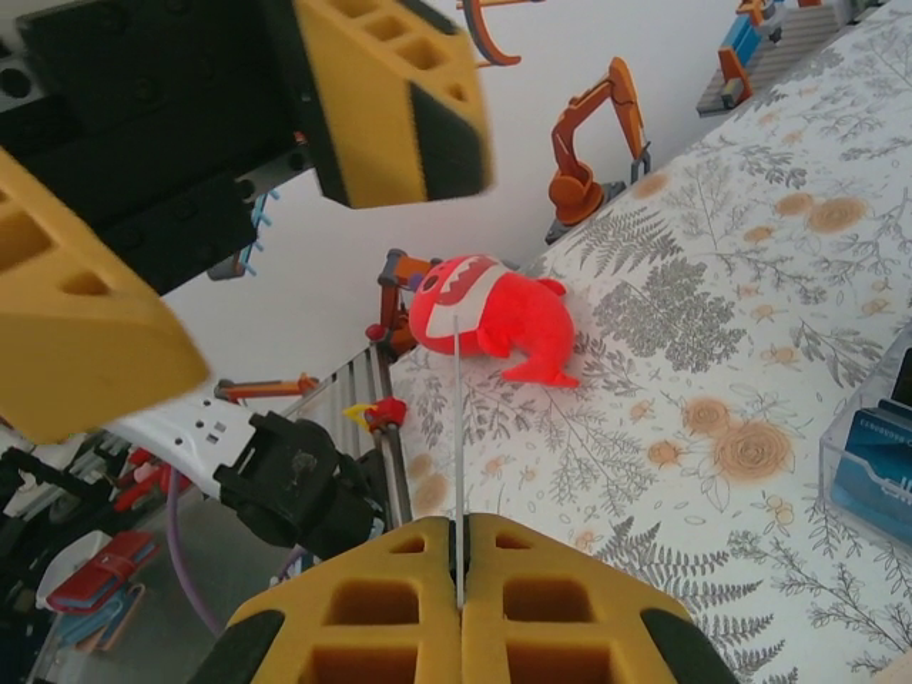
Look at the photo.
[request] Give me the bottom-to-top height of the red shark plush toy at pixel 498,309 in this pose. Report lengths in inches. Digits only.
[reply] 3.6
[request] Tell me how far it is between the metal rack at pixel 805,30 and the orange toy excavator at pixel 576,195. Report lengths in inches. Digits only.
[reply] 13.2
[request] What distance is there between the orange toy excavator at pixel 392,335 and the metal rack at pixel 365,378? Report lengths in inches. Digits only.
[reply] 3.1
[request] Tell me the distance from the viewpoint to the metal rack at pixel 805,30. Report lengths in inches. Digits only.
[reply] 26.8
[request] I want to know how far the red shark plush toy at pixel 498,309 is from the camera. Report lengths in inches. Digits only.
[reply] 20.7
